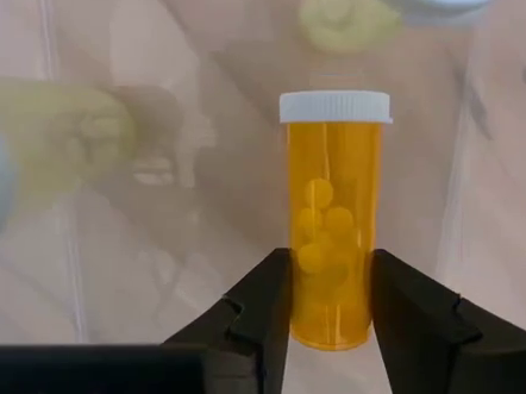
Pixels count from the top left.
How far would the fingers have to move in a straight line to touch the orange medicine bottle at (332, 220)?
From the end effector fingertips to the orange medicine bottle at (332, 220) it is 0.9 in.
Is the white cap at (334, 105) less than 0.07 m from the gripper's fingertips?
Yep
